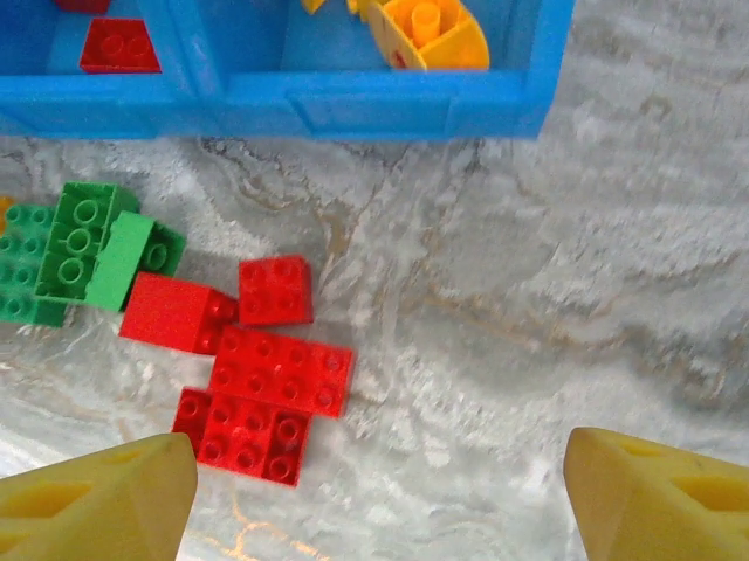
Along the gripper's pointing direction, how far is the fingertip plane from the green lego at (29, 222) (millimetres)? That'd be 164 millimetres.
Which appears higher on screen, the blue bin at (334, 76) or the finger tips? In the photo, the blue bin at (334, 76) appears higher than the finger tips.
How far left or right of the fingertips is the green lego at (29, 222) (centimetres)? Probably 18.6 centimetres left.
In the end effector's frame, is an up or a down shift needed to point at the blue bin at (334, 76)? Move up.
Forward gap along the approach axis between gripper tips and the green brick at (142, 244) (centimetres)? It's 13.5 centimetres.
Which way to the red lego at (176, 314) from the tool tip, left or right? Left, judging by the image.
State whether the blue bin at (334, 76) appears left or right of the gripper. I'd say left.
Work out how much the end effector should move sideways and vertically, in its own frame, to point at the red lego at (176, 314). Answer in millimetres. You'd move 92 millimetres left and 31 millimetres down.
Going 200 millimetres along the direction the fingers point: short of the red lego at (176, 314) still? no
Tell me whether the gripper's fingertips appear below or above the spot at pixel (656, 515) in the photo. The gripper's fingertips appear above the spot at pixel (656, 515) in the photo.
